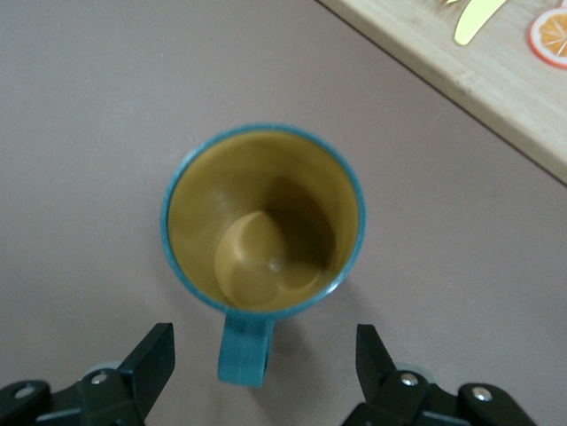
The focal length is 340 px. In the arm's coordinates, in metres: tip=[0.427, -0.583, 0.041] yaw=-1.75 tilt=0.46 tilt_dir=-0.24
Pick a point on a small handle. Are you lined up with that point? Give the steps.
Small handle: at (246, 337)
Going straight down, the gripper lands at: (264, 346)
Gap right in the picture: about -0.006 m
Gap up in the picture: about 0.003 m
Picture right, in the arm's axes = (cos(yaw), sin(yaw)) = (cos(-1.75), sin(-1.75)) = (-0.178, -0.984)
Picture up, in the arm's axes = (-sin(yaw), cos(yaw)) = (0.984, -0.178)
Move = gap right * picture right + gap up * picture up = -0.006 * (-0.178, -0.984) + 0.003 * (0.984, -0.178) = (0.004, 0.005) m
New position = tip + move = (0.427, -0.583) + (0.004, 0.005) = (0.431, -0.578) m
Distance to move = sqrt(0.004^2 + 0.005^2) = 0.006 m
Lined up (within 0.02 m)? 0.006 < 0.02, so yes
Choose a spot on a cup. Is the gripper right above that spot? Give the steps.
Cup: at (264, 217)
Going straight down, the gripper lands at: (264, 346)
Gap right in the picture: about -0.002 m
Gap up in the picture: about 0.079 m
Picture right, in the arm's axes = (cos(yaw), sin(yaw)) = (cos(-1.75), sin(-1.75)) = (-0.178, -0.984)
Picture up, in the arm's axes = (-sin(yaw), cos(yaw)) = (0.984, -0.178)
Move = gap right * picture right + gap up * picture up = -0.002 * (-0.178, -0.984) + 0.079 * (0.984, -0.178) = (0.078, -0.012) m
New position = tip + move = (0.427, -0.583) + (0.078, -0.012) = (0.505, -0.595) m
Distance to move = sqrt(0.078^2 + (-0.012)^2) = 0.079 m
Lined up (within 0.02 m)? 0.079 >= 0.02, so no
